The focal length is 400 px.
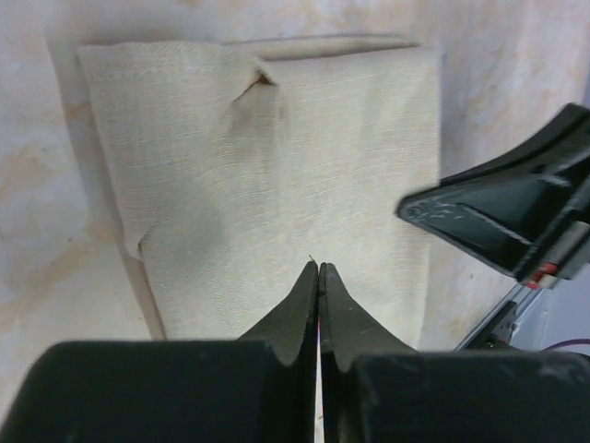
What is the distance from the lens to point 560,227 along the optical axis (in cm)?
21.4

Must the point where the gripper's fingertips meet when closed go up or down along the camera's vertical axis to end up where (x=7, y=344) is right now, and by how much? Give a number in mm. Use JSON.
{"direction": "down", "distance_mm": 22}

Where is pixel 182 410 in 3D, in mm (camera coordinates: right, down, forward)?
(-9, 14, 31)

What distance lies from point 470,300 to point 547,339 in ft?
1.45

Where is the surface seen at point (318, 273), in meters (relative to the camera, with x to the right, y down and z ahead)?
(0.008, 0.017, 0.132)

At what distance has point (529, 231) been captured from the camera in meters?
0.23

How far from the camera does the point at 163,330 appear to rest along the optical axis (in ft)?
0.58

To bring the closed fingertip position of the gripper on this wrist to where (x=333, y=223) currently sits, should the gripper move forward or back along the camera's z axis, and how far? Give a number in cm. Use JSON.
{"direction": "forward", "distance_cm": 7.4}

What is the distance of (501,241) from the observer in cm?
23.8

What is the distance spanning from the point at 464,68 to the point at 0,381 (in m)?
0.31

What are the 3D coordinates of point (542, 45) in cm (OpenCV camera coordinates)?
(24.1, -17.1, 37.0)

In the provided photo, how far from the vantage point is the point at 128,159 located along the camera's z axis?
5.53 inches

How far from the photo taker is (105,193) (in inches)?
5.68

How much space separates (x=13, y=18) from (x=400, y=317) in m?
0.26

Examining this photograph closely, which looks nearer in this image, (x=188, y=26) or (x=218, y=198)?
(x=188, y=26)

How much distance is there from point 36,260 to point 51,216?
0.01 meters

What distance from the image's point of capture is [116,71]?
13.0 cm

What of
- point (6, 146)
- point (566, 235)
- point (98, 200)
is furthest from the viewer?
point (566, 235)

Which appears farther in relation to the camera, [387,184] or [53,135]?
[387,184]

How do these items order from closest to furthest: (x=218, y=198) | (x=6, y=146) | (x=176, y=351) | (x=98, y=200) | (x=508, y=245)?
(x=176, y=351), (x=6, y=146), (x=98, y=200), (x=218, y=198), (x=508, y=245)

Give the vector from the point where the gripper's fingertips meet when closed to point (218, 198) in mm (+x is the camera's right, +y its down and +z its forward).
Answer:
(-41, -29, 20)

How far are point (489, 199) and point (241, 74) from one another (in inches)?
6.29

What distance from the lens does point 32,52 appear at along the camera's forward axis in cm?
12.0

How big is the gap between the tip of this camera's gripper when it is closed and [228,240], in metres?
0.05

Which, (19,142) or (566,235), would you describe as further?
(566,235)

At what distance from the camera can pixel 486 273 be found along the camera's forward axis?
0.43 meters

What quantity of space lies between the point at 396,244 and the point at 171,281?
0.15 metres
